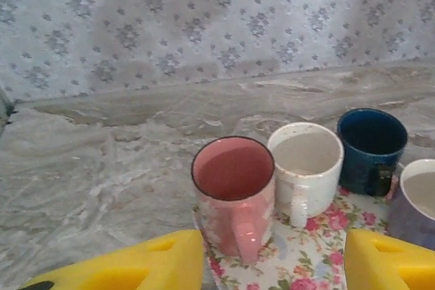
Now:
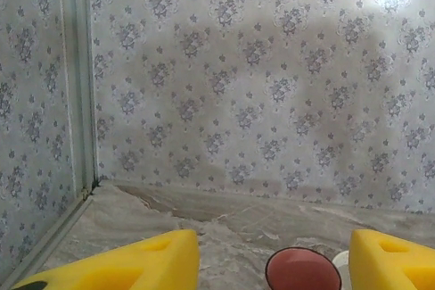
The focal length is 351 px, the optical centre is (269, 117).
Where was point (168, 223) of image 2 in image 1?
[99, 135]
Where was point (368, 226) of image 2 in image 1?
[314, 89]
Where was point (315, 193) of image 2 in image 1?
[256, 66]
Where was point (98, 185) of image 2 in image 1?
[13, 111]
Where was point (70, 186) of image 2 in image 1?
out of view
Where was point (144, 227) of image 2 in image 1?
[73, 145]
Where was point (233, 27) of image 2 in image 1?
out of view
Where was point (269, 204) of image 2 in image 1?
[208, 90]
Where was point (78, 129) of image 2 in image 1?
out of view
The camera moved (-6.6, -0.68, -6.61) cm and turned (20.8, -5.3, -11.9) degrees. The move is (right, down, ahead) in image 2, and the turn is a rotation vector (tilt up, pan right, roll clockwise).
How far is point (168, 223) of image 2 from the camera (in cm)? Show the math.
In image 1: (99, 135)
Lens distortion: small
Corrected for the turn = (99, 135) rotated by (-20.8, 5.3, 11.9) degrees = (114, 232)
Parallax in x = 114 − 168 = -54 px
Pixels from centre = 114 − 269 = -155 px
Depth = (focal length × move right − pixels from centre × move ahead) ÷ parallax = (351 × (-6.6) − (-155) × (-6.61)) ÷ (-54) = (-2316.6 − 1024.55) ÷ (-54) = -3341.15 ÷ (-54) = 61.9 cm
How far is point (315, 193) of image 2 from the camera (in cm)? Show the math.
In image 1: (256, 66)
Lens distortion: small
Corrected for the turn = (256, 66) rotated by (-20.8, 5.3, 11.9) degrees = (286, 196)
Parallax in x = 286 − 315 = -29 px
Pixels from centre = 286 − 269 = 17 px
Depth = (focal length × move right − pixels from centre × move ahead) ÷ parallax = (351 × (-6.6) − 17 × (-6.61)) ÷ (-29) = (-2316.6 − (-112.37)) ÷ (-29) = -2204.23 ÷ (-29) = 76.0 cm
